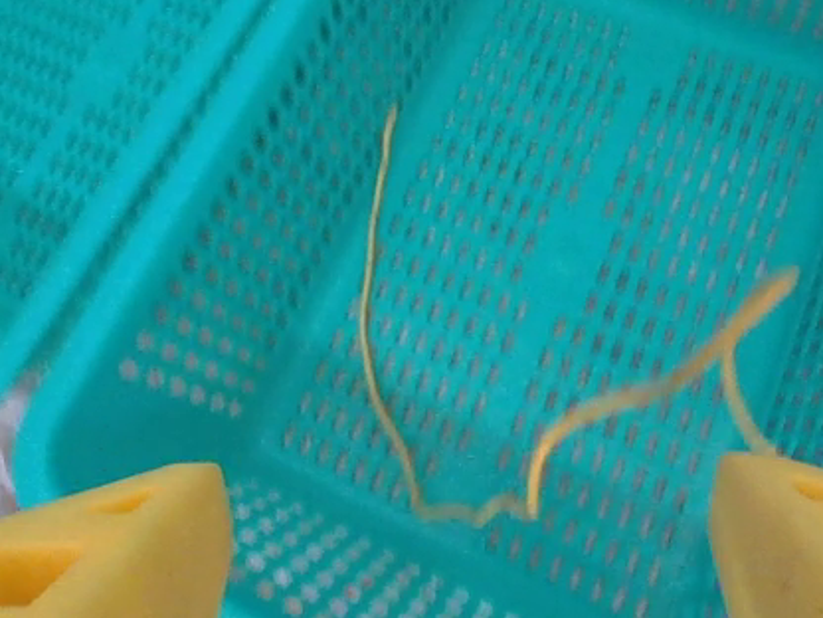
In the left-right direction, the teal basket located at (699, 42) is displaced from the claw by 4.7 inches right.
The teal basket located at (699, 42) sits 15.2 inches from the camera.
